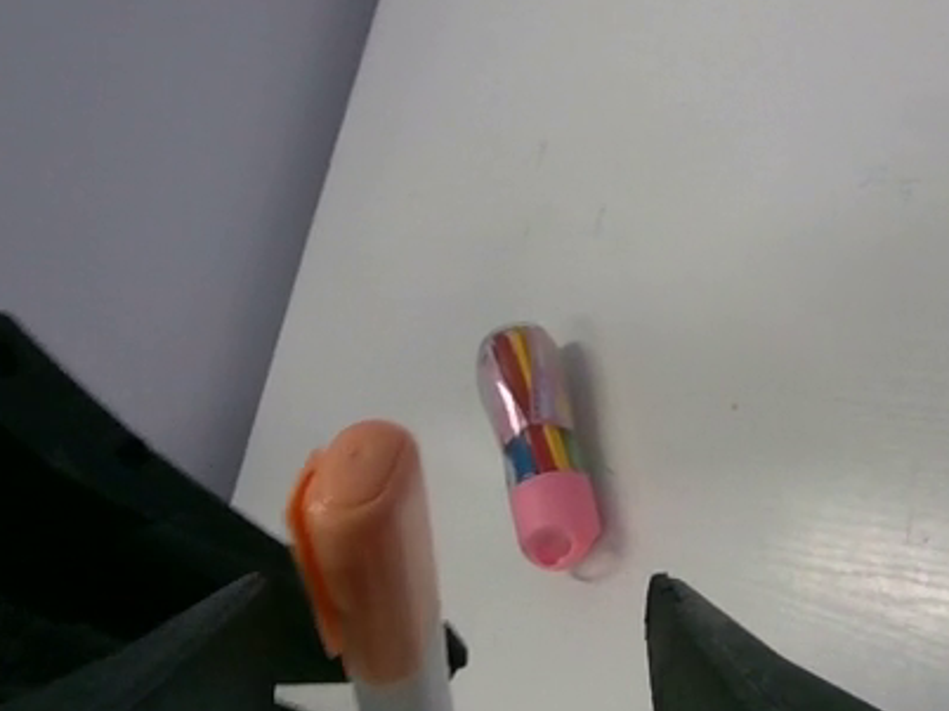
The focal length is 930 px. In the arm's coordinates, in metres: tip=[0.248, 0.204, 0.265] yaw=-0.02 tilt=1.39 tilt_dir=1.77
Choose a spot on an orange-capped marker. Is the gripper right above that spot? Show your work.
Orange-capped marker: pixel (357, 516)
Going straight down, the gripper lands at: (458, 598)
Error right in the image ~ 0.008 m (measured parallel to the ground, though from here the point appears left of the landing spot)
Error up in the image ~ 0.006 m
Image right, in the arm's axes = (cos(yaw), sin(yaw)) = (cos(-0.02), sin(-0.02)) = (1.000, -0.020)
Image up, in the arm's axes = (-sin(yaw), cos(yaw)) = (0.020, 1.000)
Move = error right * image right + error up * image up = 0.008 * (1.000, -0.020) + 0.006 * (0.020, 1.000) = (0.008, 0.006) m
Target = tip + move = (0.248, 0.204) + (0.008, 0.006) = (0.256, 0.210) m
Length of the move = sqrt(0.008**2 + 0.006**2) = 0.010 m
Lined up (within 0.02 m)? 0.010 < 0.02, so yes
